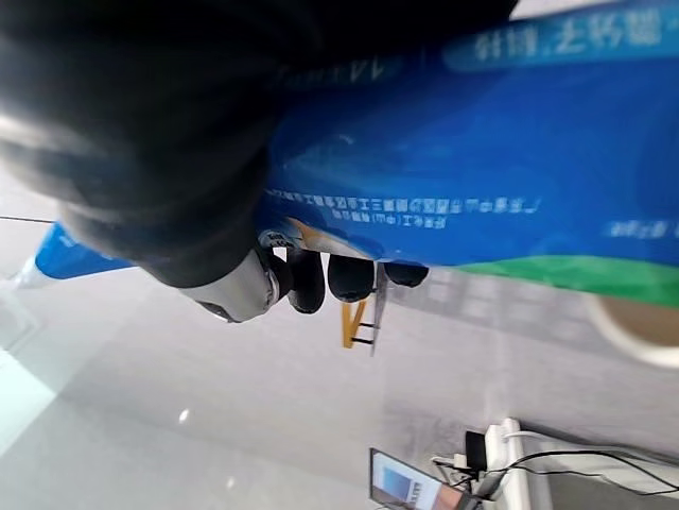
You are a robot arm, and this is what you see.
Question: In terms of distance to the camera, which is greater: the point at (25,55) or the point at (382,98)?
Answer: the point at (382,98)

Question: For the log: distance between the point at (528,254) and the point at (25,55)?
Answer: 3.5 inches

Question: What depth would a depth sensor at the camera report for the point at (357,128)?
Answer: 2.7 inches

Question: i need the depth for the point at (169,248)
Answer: 2.6 inches

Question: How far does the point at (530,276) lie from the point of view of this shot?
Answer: 3.0 inches

